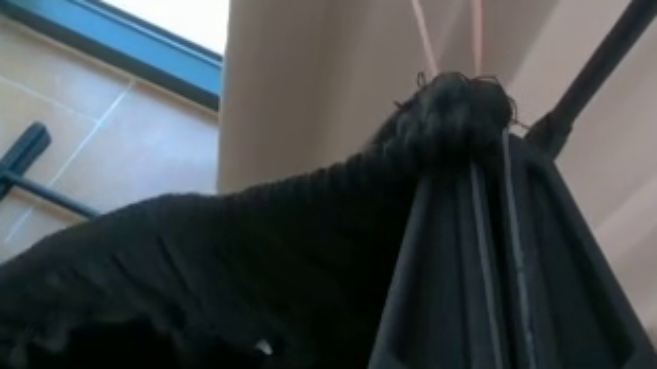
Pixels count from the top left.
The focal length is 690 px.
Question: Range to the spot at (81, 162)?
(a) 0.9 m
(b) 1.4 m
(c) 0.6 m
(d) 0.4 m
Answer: b

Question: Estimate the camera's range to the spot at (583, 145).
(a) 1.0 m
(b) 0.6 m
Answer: a

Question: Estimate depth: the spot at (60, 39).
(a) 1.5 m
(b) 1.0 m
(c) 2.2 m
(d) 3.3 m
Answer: a

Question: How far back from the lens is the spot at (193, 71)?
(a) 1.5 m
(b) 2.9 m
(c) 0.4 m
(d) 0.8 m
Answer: a

